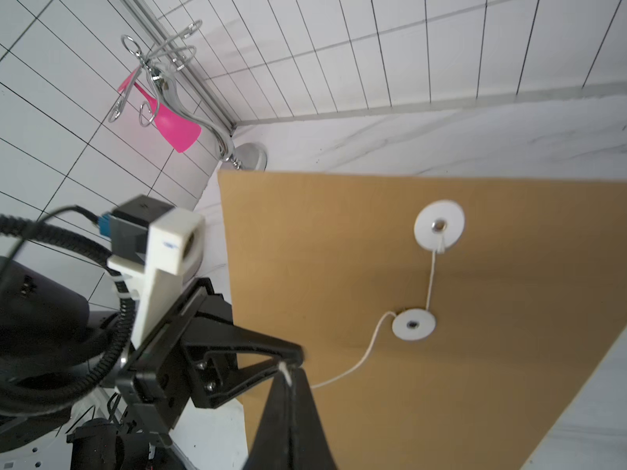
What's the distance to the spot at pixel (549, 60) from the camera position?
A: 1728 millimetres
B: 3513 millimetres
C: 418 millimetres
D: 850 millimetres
C
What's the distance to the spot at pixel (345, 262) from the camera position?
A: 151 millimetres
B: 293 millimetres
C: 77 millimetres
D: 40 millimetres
A
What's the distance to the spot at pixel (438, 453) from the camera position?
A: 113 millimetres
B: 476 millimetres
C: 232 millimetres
C
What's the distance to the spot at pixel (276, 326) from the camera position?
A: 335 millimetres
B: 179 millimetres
B
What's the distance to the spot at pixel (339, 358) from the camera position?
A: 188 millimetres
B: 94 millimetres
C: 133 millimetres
A
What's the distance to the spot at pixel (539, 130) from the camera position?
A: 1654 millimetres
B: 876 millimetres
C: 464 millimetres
C
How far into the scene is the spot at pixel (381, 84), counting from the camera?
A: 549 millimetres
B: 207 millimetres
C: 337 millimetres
A
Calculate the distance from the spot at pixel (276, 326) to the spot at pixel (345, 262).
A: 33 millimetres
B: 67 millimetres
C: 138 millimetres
B
